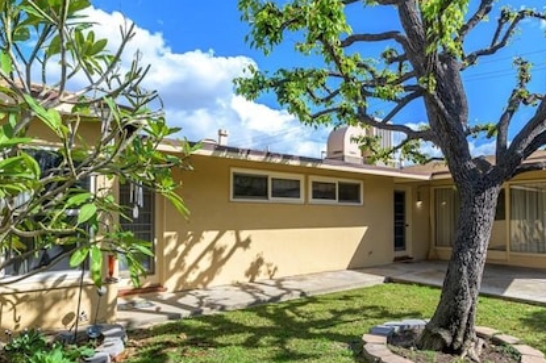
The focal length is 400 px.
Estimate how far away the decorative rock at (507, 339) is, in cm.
479.3
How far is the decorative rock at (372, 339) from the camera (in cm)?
477.7
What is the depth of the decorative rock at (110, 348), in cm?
450.0
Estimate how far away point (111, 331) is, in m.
4.95
